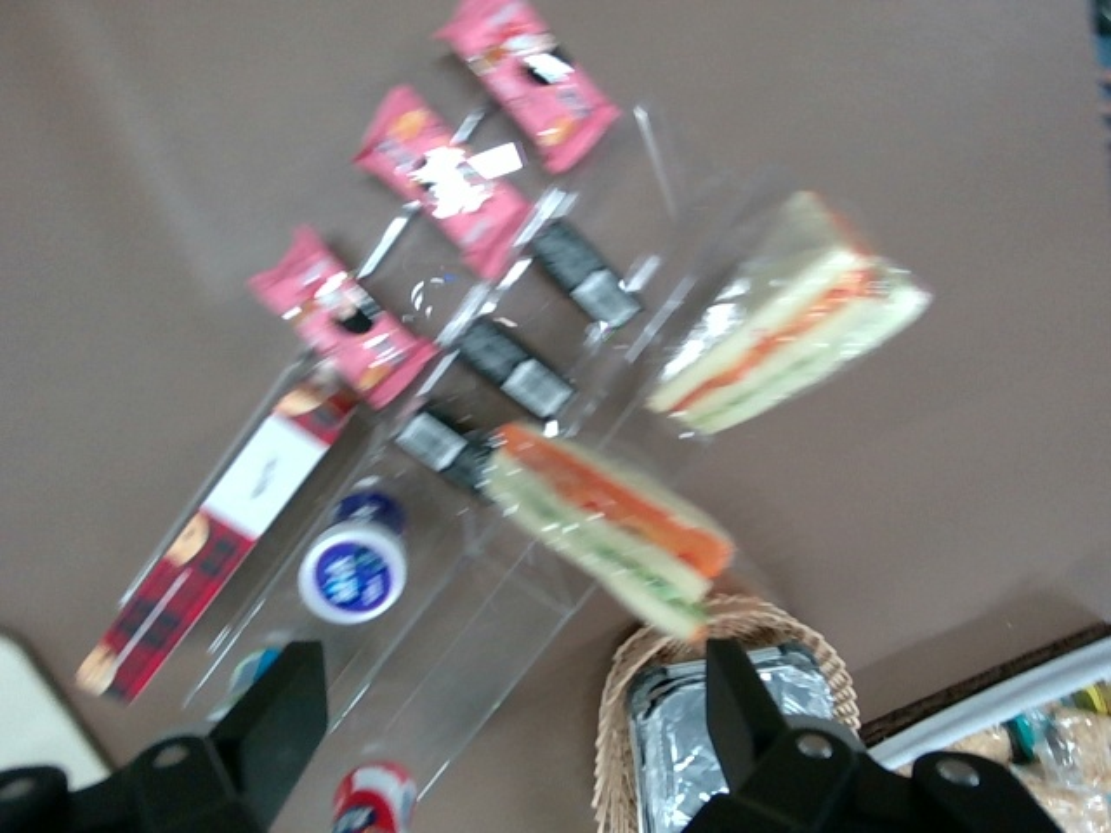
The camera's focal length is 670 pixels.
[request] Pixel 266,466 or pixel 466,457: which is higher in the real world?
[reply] Pixel 466,457 is higher.
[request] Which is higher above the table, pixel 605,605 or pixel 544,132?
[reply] Pixel 544,132 is higher.
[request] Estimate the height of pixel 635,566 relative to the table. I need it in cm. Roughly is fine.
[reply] Its height is 23 cm.
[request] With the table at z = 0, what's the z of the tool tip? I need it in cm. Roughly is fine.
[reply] The tips are 39 cm up.
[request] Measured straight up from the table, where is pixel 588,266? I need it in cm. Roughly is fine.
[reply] Its height is 14 cm.
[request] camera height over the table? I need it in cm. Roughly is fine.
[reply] It's 54 cm up.
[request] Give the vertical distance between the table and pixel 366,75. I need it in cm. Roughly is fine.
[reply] It's 0 cm up.
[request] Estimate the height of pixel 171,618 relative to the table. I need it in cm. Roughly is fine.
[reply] It's 11 cm up.
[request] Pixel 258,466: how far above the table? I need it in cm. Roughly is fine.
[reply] It's 11 cm up.
